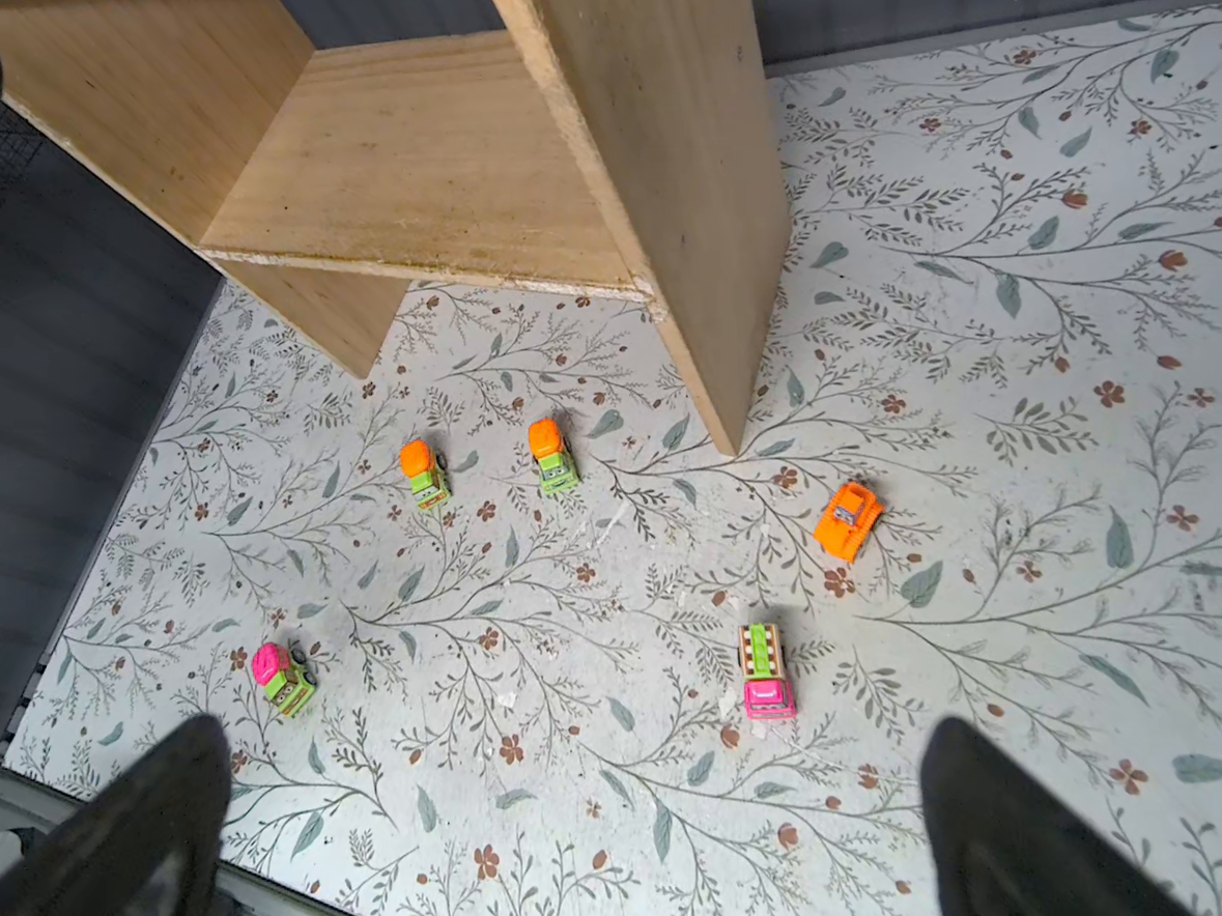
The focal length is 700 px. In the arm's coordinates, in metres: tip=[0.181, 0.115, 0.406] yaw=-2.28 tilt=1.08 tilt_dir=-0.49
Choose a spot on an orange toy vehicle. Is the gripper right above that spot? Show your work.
Orange toy vehicle: at (851, 516)
Going straight down, the gripper lands at: (825, 815)
Gap right in the picture ≈ 0.046 m
Gap up in the picture ≈ 0.152 m
Picture right, in the arm's axes = (cos(yaw), sin(yaw)) = (cos(-2.28), sin(-2.28)) = (-0.651, -0.759)
Picture up, in the arm's axes = (-sin(yaw), cos(yaw)) = (0.759, -0.651)
Move = gap right * picture right + gap up * picture up = 0.046 * (-0.651, -0.759) + 0.152 * (0.759, -0.651) = (0.085, -0.134) m
Target = tip + move = (0.181, 0.115) + (0.085, -0.134) = (0.266, -0.019) m
Length of the move = sqrt(0.085^2 + (-0.134)^2) = 0.159 m
Lined up (within 0.02 m)? 0.159 >= 0.02, so no
